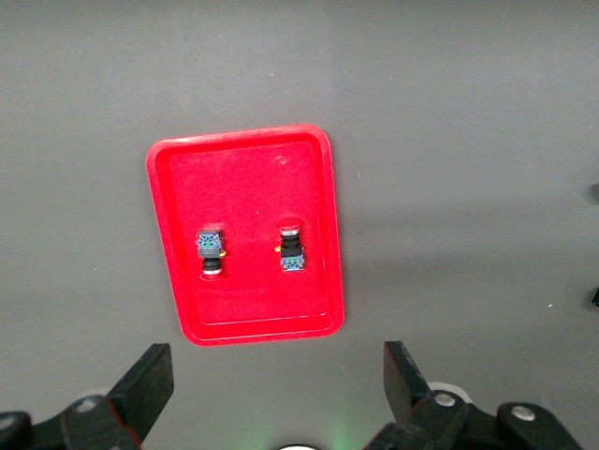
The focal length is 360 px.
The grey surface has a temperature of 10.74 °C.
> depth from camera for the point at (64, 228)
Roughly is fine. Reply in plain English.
In this image, the depth of the point at (64, 228) is roughly 57 cm.
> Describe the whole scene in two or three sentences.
A red tray with rounded corners sits on a plain grey surface. Inside it are two small objects with patterned blue, black, white and yellow parts, set apart from each other. Black gripper parts with metal screws show at the bottom left and bottom right.
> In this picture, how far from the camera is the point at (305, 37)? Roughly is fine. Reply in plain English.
The point at (305, 37) appears at a camera distance of 50 cm.
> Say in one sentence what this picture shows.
A red tray holding two small multicoloured objects lies on a grey surface, with black gripper fingers reaching in at the bottom.
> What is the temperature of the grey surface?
10.74 °C
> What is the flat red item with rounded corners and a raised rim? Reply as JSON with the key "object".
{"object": "tray"}
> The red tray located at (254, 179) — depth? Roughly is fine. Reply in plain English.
The red tray located at (254, 179) sits 55 cm from the camera.
